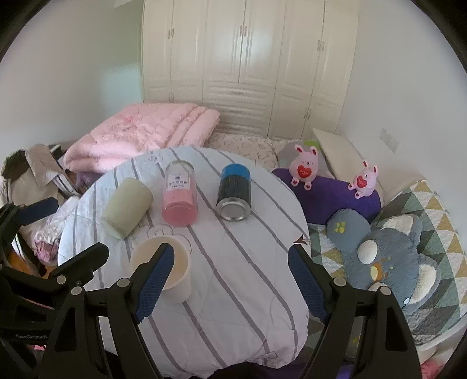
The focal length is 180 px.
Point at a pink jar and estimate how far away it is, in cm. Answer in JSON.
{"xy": [180, 198], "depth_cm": 29.7}
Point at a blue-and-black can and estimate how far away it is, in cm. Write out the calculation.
Pixel: (234, 199)
Edges: (218, 192), (250, 192)
Size in the image = 250 - 218 = 32 px
Real size ~ 5.9 cm
Depth = focal length * real size / size in the image = 180 * 5.9 / 32 = 33.2 cm
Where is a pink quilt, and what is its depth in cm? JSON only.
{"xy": [141, 128], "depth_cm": 103.3}
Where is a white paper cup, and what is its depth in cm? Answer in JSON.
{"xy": [177, 288], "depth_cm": 17.5}
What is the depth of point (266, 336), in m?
0.198
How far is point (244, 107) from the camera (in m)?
1.780
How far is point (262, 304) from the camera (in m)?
0.231
